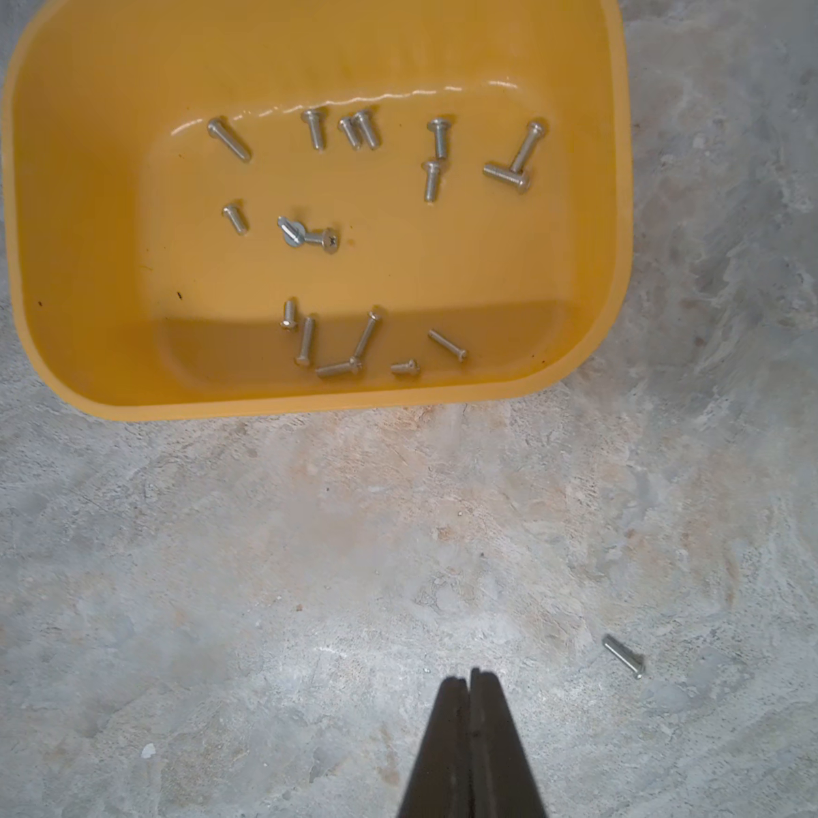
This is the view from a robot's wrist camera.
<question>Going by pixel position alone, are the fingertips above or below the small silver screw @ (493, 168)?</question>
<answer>below</answer>
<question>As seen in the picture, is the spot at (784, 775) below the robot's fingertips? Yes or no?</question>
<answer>yes</answer>
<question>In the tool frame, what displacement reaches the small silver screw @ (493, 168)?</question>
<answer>11 millimetres right, then 95 millimetres up, then 199 millimetres forward</answer>
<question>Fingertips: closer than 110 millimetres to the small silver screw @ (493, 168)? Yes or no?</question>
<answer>no</answer>
